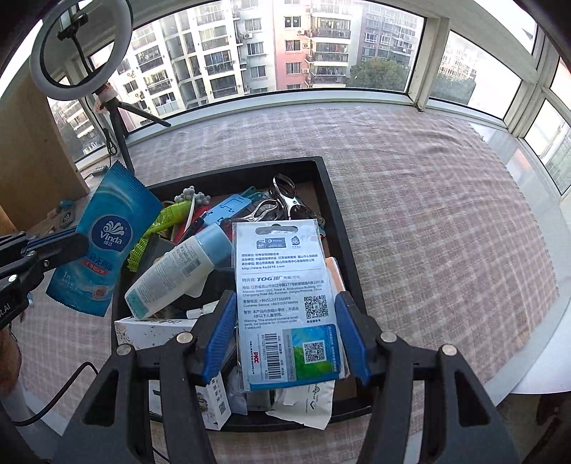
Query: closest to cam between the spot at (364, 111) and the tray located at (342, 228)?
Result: The tray located at (342, 228) is closest.
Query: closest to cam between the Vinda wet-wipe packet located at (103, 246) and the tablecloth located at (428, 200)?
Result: The Vinda wet-wipe packet is closest.
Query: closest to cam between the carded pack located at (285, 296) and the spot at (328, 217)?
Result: The carded pack located at (285, 296) is closest.
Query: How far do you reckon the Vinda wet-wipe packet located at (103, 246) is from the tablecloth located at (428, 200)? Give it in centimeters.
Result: Just about 45.8cm.
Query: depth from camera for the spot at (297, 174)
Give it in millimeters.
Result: The camera is 336mm from the spot at (297, 174).
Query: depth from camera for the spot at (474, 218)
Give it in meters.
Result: I'd estimate 0.317m.
